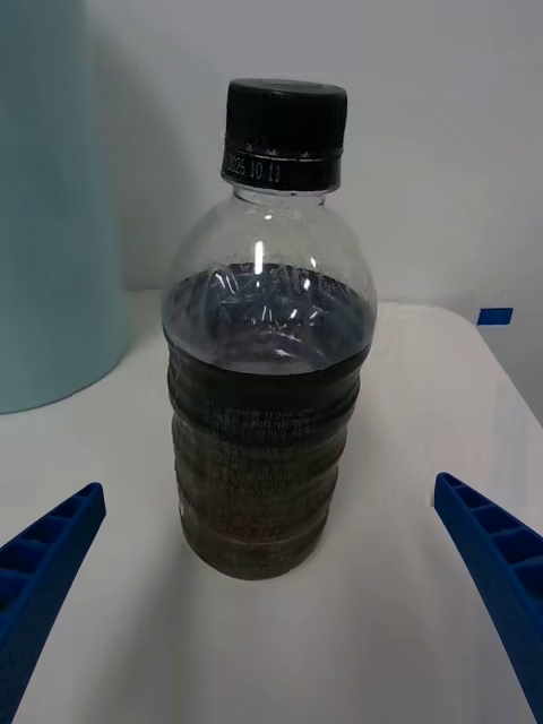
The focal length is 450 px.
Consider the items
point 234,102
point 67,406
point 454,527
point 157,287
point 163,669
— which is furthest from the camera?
point 157,287

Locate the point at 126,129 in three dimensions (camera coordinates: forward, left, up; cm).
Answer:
(32.4, 10.3, 17.4)

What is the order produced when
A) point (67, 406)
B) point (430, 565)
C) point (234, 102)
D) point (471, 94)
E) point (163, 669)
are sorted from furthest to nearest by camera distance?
point (471, 94) → point (67, 406) → point (430, 565) → point (163, 669) → point (234, 102)

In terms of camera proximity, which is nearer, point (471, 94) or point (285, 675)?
point (285, 675)

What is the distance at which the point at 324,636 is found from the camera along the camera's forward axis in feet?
0.581

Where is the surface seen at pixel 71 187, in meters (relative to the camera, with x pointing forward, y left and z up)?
(0.233, 0.103, 0.094)

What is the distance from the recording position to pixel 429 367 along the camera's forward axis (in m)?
0.330

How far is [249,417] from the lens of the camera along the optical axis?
0.132 meters

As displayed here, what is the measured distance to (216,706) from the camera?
157mm

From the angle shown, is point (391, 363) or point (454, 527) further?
point (391, 363)

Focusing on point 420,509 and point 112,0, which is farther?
point 112,0

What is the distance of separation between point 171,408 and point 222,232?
17.3 centimetres

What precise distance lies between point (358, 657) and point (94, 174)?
0.888 feet

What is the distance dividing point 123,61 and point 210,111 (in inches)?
2.53

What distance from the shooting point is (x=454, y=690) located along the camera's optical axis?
165mm

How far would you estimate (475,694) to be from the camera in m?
0.164

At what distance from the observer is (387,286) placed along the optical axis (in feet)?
1.327

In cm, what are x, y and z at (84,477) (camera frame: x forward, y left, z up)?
(23.3, 9.6, -5.9)

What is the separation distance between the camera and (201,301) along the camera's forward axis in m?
0.125

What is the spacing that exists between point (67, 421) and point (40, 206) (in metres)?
0.122

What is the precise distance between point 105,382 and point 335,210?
0.224m

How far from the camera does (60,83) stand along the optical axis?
207mm

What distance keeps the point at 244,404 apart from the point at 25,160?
169 mm
